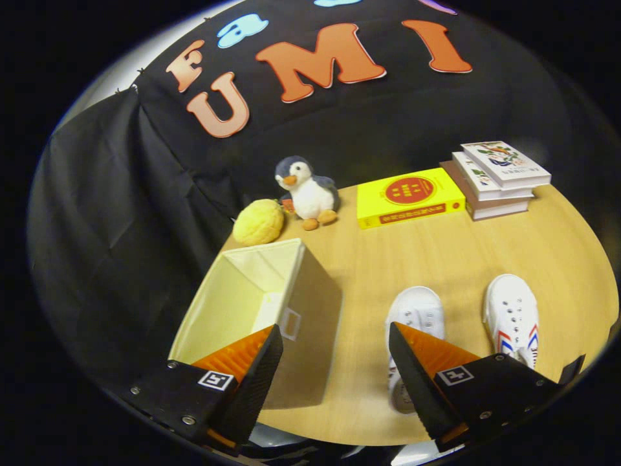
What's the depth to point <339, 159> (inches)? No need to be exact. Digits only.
28
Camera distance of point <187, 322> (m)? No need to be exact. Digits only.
0.27
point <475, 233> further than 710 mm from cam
no
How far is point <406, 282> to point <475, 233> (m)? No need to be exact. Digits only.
0.18
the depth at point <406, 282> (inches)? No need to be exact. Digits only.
13
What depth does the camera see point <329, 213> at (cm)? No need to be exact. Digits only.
55
